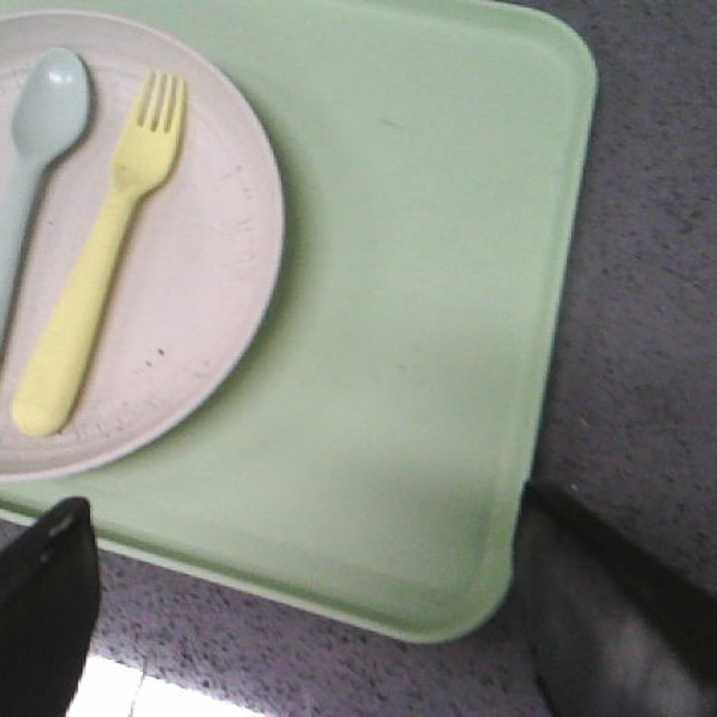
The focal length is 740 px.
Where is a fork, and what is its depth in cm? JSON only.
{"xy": [145, 157], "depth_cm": 32.2}
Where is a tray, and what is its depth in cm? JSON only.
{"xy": [341, 484], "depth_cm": 28.3}
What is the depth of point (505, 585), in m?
0.260
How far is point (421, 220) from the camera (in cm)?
31.5
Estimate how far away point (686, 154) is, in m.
0.322
